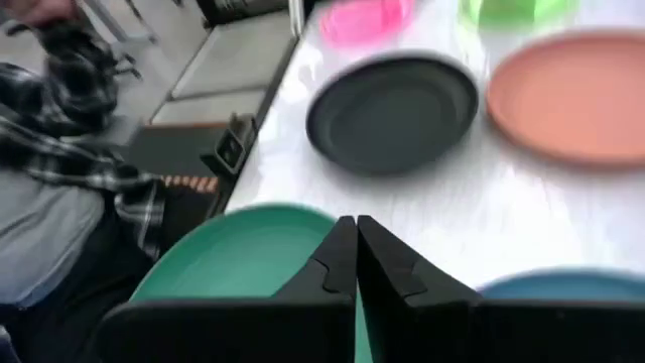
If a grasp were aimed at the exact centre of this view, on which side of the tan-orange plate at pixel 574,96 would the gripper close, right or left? left
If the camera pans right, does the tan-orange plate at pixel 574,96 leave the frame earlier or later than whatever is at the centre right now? later
